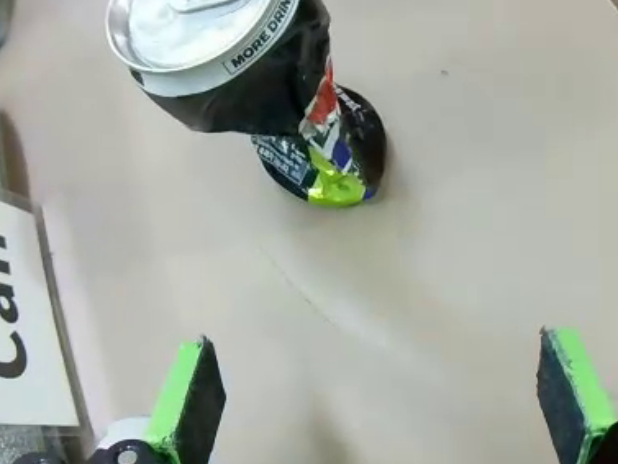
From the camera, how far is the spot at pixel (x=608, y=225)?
22.2 cm.
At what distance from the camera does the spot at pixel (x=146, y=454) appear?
9.9 cm.
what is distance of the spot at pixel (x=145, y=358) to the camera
24.9 cm.
